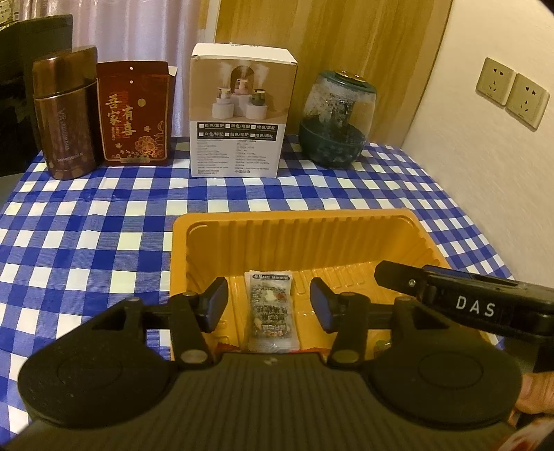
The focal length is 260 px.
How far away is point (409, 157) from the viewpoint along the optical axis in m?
0.597

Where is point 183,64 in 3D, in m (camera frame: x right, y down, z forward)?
(-0.413, -0.740, 1.024)

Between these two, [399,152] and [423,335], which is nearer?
[423,335]

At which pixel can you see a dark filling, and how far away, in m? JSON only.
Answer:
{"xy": [271, 308], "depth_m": 0.220}

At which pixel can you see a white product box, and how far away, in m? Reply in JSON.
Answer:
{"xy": [242, 115], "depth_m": 0.325}

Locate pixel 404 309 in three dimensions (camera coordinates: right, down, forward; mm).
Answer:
(49, 33, 81)

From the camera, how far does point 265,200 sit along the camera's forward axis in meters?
0.364

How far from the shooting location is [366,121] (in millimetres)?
402

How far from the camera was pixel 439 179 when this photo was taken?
1.723 feet

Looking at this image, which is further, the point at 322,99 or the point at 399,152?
the point at 399,152

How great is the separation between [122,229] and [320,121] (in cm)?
34.0

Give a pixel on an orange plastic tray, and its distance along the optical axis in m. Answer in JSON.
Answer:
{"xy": [298, 228], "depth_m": 0.257}

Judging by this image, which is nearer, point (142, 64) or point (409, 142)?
point (142, 64)

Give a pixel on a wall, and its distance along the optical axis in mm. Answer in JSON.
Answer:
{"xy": [485, 173], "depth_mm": 398}

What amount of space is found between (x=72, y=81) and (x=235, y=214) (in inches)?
12.05

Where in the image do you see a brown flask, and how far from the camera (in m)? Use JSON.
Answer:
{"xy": [63, 115], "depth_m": 0.255}

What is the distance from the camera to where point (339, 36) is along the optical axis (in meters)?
0.393

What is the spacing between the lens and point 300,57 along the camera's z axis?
1.350 ft

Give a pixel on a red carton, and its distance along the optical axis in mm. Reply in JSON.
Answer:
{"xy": [133, 115], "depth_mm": 312}

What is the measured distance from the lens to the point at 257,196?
14.41 inches

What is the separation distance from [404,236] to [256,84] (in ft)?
0.865

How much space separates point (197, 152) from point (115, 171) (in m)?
0.141

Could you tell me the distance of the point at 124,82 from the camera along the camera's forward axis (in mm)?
274
